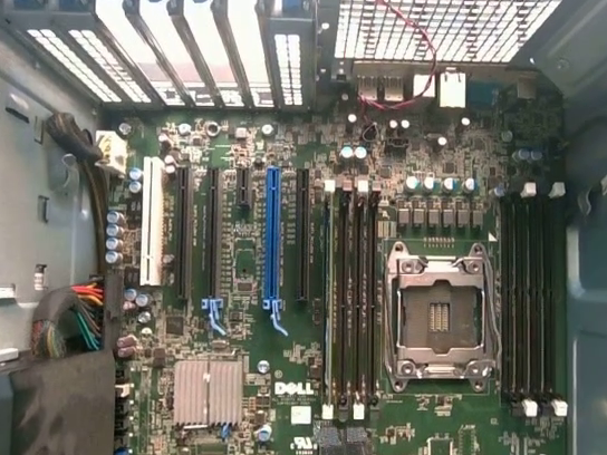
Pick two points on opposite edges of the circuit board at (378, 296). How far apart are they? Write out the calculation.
Physical span ≈ 30.7 cm
Opposite edges: (126, 301), (562, 294)
Span in the image = √((562 - 126)² + (301 - 294)²) = 436 px
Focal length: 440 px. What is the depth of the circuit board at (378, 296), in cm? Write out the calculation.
Distance = focal length × physical span / span in the image = 440 × 30.7 / 436 = 31.0 cm
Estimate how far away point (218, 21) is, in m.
0.209
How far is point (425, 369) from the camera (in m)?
0.304
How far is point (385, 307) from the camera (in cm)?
30.7
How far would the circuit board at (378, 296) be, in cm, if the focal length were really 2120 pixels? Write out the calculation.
Distance = focal length × physical span / span in the image = 2120 × 30.7 / 436 = 149.3 cm
